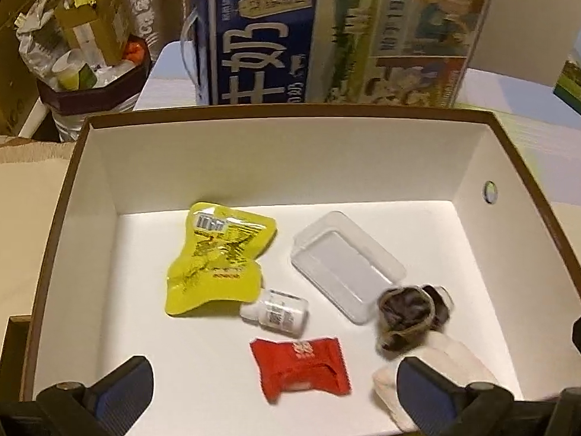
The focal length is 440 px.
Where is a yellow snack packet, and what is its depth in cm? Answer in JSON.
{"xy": [215, 266], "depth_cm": 35.5}
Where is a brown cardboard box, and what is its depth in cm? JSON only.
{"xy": [96, 30], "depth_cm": 87.8}
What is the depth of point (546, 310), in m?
0.29
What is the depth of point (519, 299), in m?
0.32
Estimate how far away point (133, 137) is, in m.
0.33
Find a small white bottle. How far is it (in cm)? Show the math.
Location: (278, 311)
Edges: (250, 303), (305, 319)
Span in the image = √((305 − 250)² + (319 − 303)²) = 57 px
True span ≈ 4.3 cm
Distance from the camera = focal length × true span ÷ span in the image = 440 × 4.3 ÷ 57 = 33.2 cm
